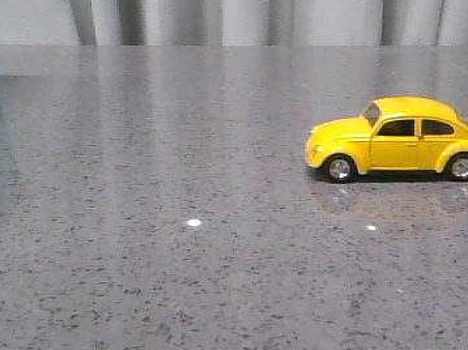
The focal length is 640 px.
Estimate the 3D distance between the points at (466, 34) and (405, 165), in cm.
46.6
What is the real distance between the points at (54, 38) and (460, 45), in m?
0.474
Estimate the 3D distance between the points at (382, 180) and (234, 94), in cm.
44.6
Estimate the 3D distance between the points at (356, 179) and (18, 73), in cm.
54.7
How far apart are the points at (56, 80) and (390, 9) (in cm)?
40.7
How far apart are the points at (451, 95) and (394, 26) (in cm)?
10.9
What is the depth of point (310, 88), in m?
0.797
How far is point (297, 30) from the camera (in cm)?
79.1
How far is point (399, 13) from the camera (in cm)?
76.6
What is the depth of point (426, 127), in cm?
35.2
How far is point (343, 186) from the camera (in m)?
0.358
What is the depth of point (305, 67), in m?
0.795
